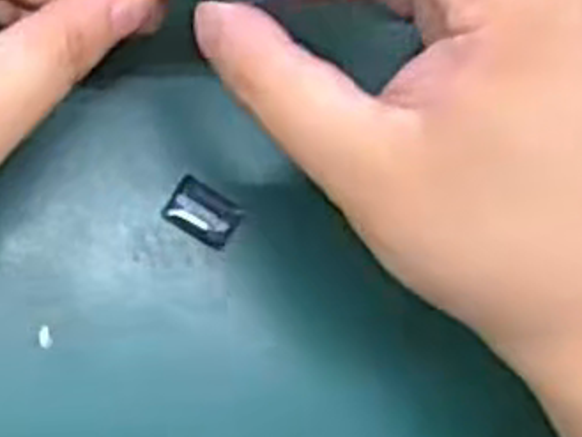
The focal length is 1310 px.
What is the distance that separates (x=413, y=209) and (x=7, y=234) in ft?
0.425

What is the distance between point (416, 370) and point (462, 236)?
0.314 ft

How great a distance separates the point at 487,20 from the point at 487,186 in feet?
0.113

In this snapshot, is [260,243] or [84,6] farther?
[260,243]

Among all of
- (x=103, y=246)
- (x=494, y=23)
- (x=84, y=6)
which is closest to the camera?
(x=494, y=23)

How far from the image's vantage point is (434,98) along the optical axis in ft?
0.926

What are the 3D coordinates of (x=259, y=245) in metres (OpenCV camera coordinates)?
(-0.009, 0.008, 0.376)

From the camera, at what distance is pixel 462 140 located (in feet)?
0.922

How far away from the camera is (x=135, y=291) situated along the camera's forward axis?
371mm

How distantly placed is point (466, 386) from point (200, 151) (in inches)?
3.86

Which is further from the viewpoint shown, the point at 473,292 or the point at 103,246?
the point at 103,246

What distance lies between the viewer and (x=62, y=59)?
298 millimetres

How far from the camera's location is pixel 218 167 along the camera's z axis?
1.234 ft

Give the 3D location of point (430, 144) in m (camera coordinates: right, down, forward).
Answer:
(0.029, -0.016, 0.284)

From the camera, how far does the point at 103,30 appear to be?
0.307 metres

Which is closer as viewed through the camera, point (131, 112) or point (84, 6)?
point (84, 6)

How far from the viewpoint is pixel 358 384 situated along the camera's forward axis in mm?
378

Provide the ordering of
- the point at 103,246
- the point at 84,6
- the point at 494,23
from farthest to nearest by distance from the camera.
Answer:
the point at 103,246 > the point at 84,6 > the point at 494,23

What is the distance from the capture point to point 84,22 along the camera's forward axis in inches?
11.88

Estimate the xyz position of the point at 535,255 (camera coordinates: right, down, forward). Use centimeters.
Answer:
(5.0, 0.8, 28.6)

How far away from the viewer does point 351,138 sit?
0.289 metres

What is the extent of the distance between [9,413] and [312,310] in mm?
90

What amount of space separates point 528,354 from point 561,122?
0.184 ft
